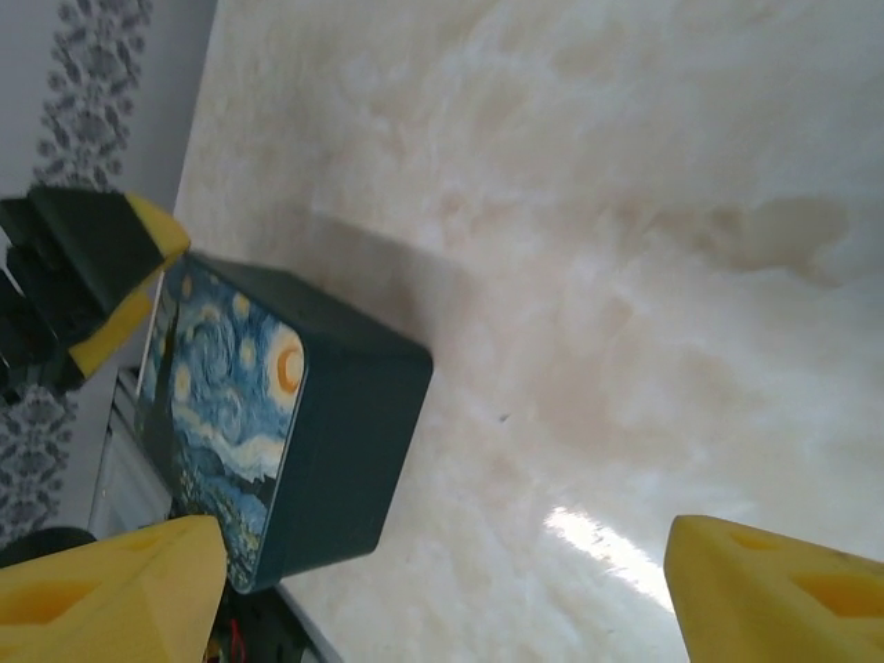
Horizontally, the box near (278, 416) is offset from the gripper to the left.
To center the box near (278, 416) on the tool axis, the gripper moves 70 mm to the left and 59 mm down.
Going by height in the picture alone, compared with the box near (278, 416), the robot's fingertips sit lower.
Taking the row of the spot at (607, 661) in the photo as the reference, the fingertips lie above it.
